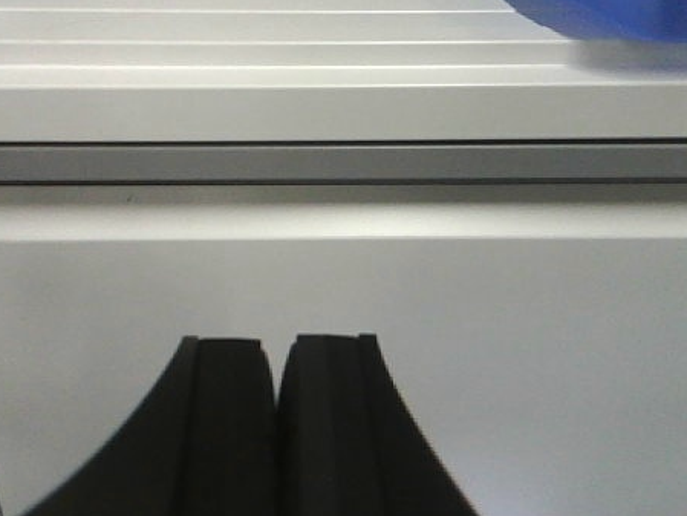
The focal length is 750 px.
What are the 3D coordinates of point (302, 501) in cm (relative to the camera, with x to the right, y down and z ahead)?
(-0.4, 2.4, 7.7)

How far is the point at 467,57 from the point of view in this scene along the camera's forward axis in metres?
0.33

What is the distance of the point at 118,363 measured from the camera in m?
0.37

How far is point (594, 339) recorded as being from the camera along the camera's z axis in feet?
1.29

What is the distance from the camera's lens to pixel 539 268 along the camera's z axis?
0.37 meters

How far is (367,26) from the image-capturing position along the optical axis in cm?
36.4

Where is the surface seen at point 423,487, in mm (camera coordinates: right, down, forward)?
(8, 24, 82)

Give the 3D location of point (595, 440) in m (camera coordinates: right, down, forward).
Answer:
(0.135, 0.097, 0.433)

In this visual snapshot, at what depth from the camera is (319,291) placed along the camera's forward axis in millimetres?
361

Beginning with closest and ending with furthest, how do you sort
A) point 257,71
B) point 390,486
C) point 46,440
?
point 390,486 < point 257,71 < point 46,440

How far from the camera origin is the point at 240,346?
0.351 ft

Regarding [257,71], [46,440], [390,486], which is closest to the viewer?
[390,486]

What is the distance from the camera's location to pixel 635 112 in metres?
0.33

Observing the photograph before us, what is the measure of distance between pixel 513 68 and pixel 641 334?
155 mm

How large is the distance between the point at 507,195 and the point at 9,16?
271 millimetres

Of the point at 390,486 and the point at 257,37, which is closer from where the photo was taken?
the point at 390,486

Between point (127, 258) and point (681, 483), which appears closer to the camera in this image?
point (127, 258)

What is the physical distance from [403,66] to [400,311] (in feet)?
0.39

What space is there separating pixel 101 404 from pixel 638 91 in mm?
294

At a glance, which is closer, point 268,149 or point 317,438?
point 317,438

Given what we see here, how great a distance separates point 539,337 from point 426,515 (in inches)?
12.72

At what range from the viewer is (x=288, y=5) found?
40.3 centimetres

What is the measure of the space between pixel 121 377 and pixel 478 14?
0.25 m
